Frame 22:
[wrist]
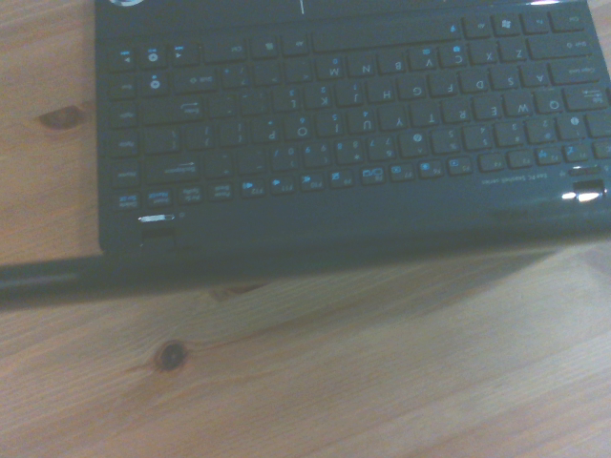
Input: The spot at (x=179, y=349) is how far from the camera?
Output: 31.6 cm
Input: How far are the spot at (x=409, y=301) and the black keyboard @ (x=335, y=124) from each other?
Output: 10.8 cm
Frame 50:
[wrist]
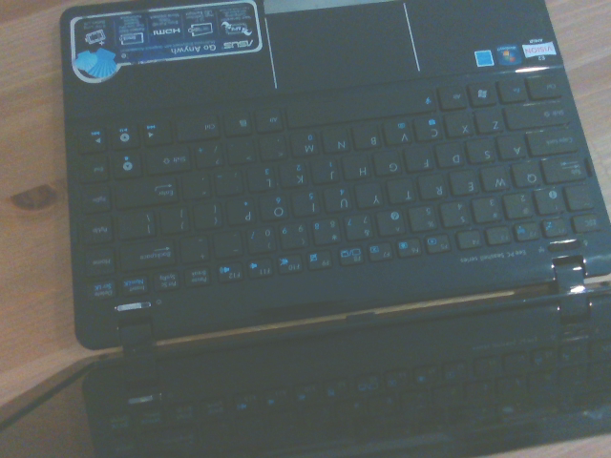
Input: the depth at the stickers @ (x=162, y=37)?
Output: 34.0 cm
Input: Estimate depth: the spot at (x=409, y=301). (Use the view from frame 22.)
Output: 32.7 cm
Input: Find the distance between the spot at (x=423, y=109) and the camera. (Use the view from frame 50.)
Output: 33.5 cm
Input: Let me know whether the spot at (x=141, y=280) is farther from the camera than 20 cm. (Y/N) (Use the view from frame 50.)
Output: Y
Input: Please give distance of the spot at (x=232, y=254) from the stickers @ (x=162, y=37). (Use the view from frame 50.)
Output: 13.7 cm
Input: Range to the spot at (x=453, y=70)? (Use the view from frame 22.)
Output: 33.6 cm
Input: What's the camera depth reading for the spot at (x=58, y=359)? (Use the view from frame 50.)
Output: 31.7 cm
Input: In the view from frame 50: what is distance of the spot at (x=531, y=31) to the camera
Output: 35.3 cm
